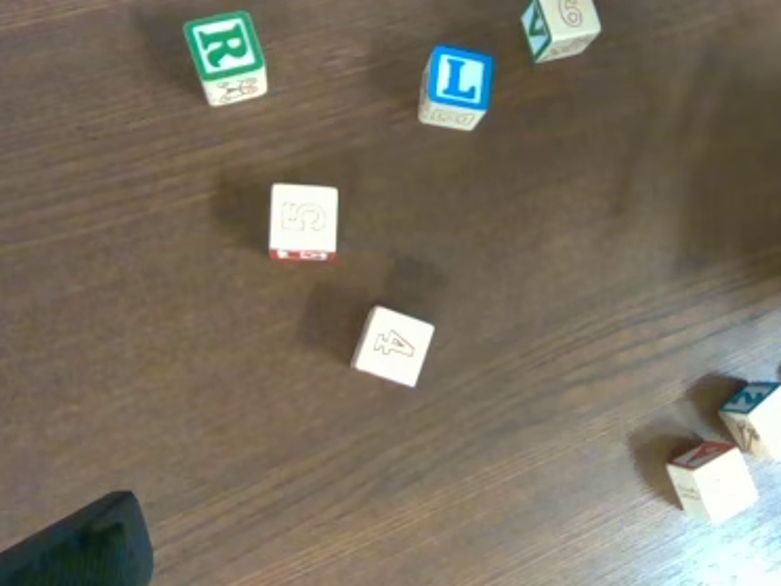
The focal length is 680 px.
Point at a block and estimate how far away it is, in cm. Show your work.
Position in the image: (221, 34)
Endpoints: (217, 15), (239, 102)
Size in pixels = √((239 − 217)² + (102 − 15)²) = 90 px
Real size ≈ 4.1 cm
Distance from the camera = focal length × real size / size in pixels = 680 × 4.1 / 90 = 31.0 cm
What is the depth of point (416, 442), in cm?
34.6
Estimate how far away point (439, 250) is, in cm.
36.2
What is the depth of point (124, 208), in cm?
32.5
